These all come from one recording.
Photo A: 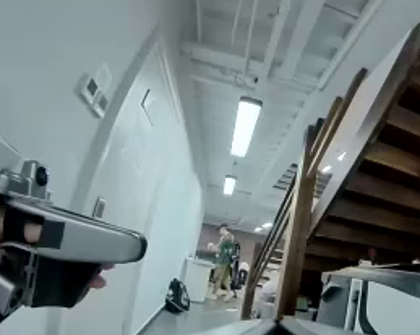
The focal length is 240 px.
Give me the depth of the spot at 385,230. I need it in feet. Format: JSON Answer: {"value_ft": 6}
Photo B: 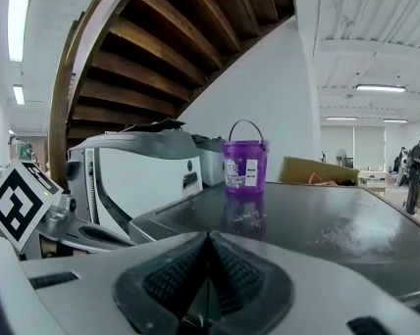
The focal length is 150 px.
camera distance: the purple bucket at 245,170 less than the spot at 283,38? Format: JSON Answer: {"value": true}
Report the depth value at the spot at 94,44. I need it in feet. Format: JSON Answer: {"value_ft": 2}
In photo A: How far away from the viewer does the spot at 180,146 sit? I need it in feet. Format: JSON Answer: {"value_ft": 8}
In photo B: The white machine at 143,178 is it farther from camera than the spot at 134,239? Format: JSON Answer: {"value": true}
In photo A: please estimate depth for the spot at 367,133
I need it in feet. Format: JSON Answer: {"value_ft": 4}
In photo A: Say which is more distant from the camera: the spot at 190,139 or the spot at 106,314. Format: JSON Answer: {"value": "spot at 190,139"}
